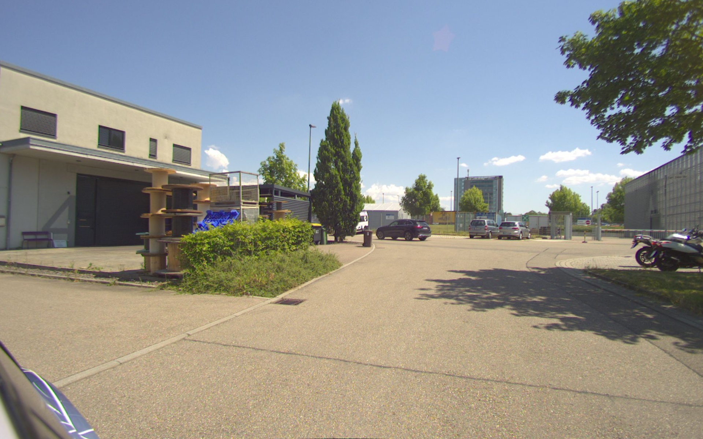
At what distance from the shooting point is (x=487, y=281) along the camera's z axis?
29.4 ft

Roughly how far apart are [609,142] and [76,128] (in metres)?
25.5

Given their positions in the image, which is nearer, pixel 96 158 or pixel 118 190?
pixel 96 158

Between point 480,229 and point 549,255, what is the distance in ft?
46.2

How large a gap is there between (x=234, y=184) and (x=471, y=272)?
7332 millimetres

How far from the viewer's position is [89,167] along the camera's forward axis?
2153 cm

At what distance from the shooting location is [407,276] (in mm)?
9930

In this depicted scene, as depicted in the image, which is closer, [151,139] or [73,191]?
[73,191]

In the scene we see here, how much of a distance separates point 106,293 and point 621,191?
8672cm

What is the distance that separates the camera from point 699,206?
119 feet

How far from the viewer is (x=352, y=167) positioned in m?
23.8

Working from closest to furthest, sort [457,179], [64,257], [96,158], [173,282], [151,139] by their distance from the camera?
[173,282], [64,257], [96,158], [151,139], [457,179]

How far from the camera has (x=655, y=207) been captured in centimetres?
4827

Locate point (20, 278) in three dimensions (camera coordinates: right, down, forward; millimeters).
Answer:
(-9455, 1696, 10604)

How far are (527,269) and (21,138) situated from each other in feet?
79.2

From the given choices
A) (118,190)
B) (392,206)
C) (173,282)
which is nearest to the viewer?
(173,282)

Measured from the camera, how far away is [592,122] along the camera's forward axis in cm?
907

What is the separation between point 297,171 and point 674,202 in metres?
43.4

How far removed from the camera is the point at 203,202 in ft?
37.4

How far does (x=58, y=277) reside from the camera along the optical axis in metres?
10.3

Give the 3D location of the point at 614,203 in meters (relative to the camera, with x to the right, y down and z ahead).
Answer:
(52.84, -2.87, 71.96)

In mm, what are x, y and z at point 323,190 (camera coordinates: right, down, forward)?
(-1491, -1773, 23897)
